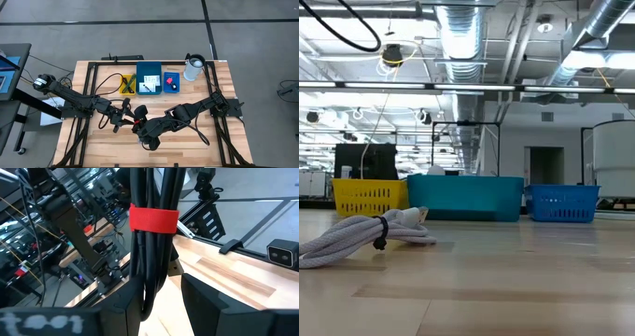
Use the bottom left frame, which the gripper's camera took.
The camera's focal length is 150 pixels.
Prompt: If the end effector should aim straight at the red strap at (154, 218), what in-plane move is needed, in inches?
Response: That's 0.3 in left and 1.8 in up.

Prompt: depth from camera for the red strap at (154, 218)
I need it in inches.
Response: Around 3.3 in.

